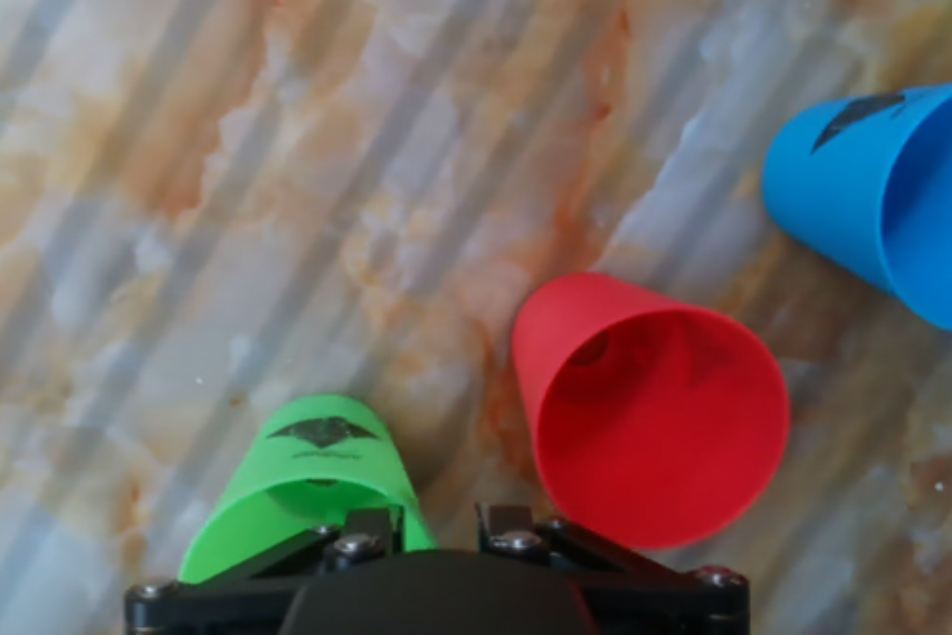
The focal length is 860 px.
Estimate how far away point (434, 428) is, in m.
0.34
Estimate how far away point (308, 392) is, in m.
0.33
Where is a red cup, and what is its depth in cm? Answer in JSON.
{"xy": [652, 386], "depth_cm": 31.9}
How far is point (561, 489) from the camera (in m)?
0.26
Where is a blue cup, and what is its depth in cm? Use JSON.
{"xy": [911, 175], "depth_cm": 32.0}
